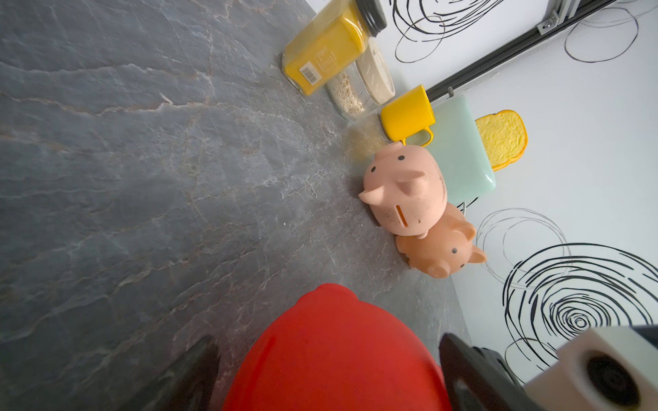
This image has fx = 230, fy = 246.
Depth of the pale pink piggy bank located at 405,194 from the viewer (millimetres)? No need to be exact. -> 269 mm.
Which of the yellow spice bottle and the peach-tan piggy bank located at 442,253 is the camera farther from? -> The peach-tan piggy bank.
Any idea how wide the pale pink piggy bank located at 405,194 is (millimetres)? No need to be exact. -> 106 mm.
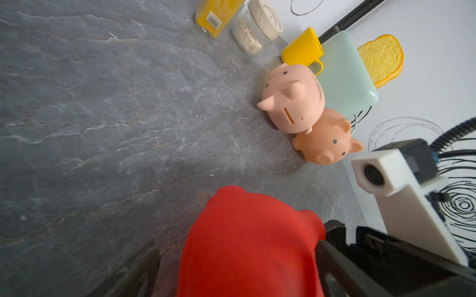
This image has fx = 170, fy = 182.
Depth of the pale pink piggy bank located at 293,95 from the viewer (millimetres)? No need to be exact. -> 261 mm.
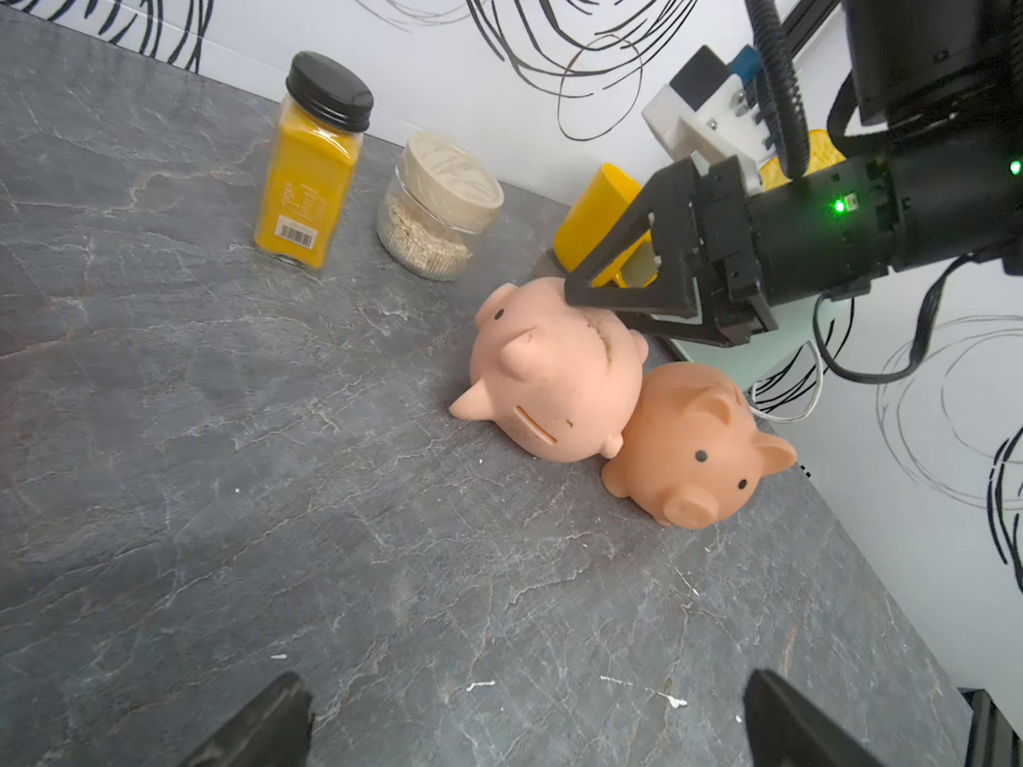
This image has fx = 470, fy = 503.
Depth of the peach-tan piggy bank located at 554,365 from the viewer (millimetres)? No need to be exact. -> 269 mm.
